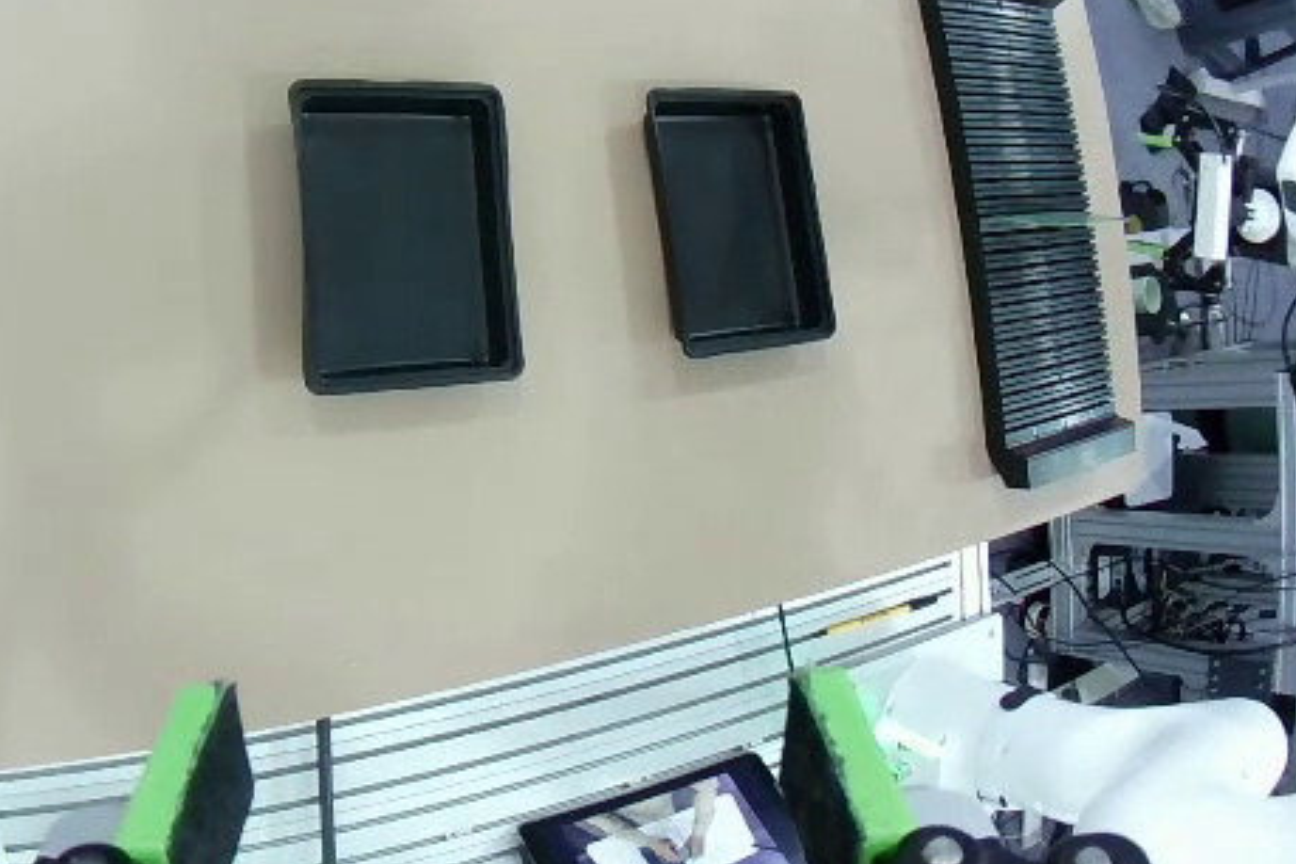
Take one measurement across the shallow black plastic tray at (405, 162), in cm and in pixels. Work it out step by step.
Actual size ~ 13.0 cm
Edge pixels: (303, 239), (509, 229)
Size in pixels = sqrt((509 - 303)**2 + (239 - 229)**2) = 206 px
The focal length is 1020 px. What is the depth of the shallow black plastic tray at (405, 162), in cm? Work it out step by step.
Depth = focal length * actual size / size in pixels = 1020 * 13.0 / 206 = 64.4 cm
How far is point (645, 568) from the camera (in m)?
0.71
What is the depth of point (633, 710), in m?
0.86
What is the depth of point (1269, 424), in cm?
192.1
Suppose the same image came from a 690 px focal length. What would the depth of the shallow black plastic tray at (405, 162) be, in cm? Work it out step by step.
Depth = focal length * actual size / size in pixels = 690 * 13.0 / 206 = 43.5 cm
